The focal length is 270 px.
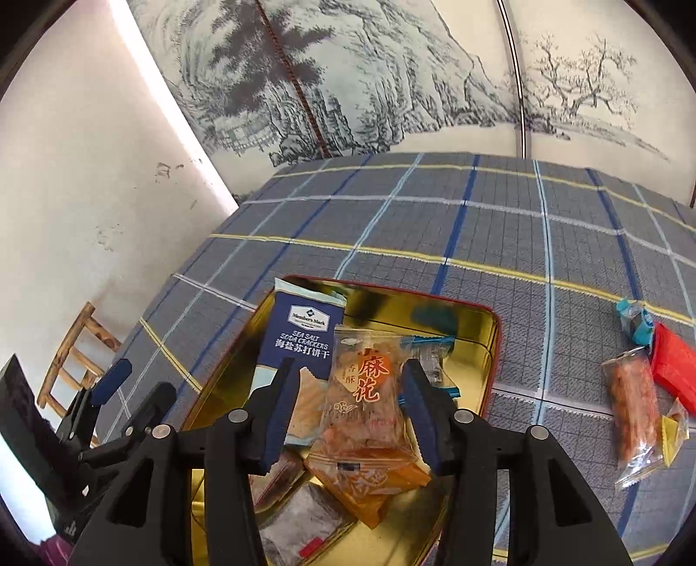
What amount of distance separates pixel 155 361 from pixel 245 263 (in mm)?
194

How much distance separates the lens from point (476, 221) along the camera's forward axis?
0.271 metres

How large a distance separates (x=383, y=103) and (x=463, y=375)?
1.889 feet

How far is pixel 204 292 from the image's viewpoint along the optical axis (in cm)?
35.0

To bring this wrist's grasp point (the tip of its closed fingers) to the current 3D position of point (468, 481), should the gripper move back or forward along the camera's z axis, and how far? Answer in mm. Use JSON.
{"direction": "back", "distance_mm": 81}

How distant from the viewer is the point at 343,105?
518 mm

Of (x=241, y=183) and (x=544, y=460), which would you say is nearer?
(x=544, y=460)

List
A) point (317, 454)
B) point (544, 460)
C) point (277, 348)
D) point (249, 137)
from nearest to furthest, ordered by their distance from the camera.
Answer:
point (544, 460) → point (317, 454) → point (277, 348) → point (249, 137)

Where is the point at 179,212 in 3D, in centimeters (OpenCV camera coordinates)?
(-65.3, -31.9, 84.6)

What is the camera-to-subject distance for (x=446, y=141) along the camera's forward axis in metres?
0.499

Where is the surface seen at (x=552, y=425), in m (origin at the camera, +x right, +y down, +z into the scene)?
(0.136, 0.087, 0.124)

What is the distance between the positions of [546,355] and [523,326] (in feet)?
0.101

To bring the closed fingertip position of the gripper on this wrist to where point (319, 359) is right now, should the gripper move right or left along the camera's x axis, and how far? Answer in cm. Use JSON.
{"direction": "left", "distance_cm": 2.0}

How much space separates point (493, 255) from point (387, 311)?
0.415ft

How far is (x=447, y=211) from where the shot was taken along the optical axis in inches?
11.69

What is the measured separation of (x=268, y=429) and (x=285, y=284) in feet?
0.441

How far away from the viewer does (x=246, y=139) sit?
687mm

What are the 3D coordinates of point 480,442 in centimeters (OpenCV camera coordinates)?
(3.7, 4.2, 6.1)

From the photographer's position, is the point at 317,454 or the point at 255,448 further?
the point at 317,454

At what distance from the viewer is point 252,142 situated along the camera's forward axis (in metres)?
0.691

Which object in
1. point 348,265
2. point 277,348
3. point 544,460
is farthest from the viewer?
point 348,265

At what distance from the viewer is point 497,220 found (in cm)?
26.2

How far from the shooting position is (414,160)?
41.9 centimetres

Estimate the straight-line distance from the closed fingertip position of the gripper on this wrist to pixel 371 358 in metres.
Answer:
0.041

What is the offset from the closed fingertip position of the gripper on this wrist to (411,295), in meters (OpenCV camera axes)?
(0.040, -0.036, 0.043)

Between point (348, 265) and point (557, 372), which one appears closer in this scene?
point (557, 372)

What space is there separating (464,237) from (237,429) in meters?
0.268
